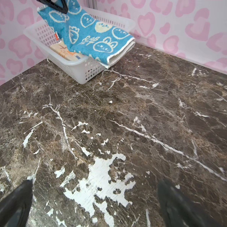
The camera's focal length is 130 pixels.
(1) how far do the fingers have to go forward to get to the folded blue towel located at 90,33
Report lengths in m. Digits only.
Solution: 0.356
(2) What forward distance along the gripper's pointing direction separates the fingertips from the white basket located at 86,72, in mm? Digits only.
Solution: 325
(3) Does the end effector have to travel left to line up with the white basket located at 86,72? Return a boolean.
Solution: true
